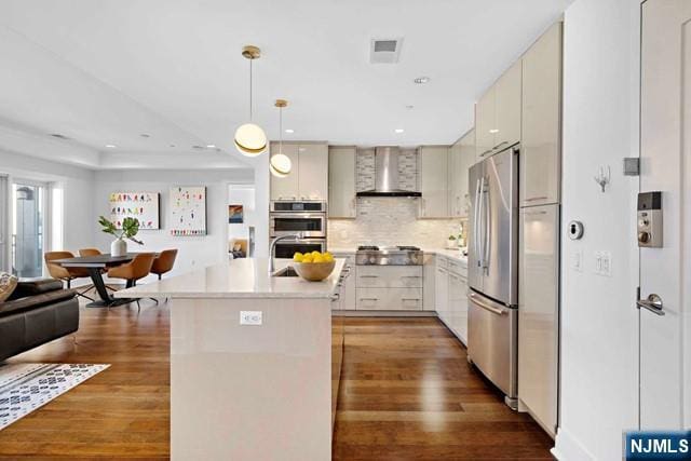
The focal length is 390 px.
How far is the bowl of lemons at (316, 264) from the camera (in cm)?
220.9
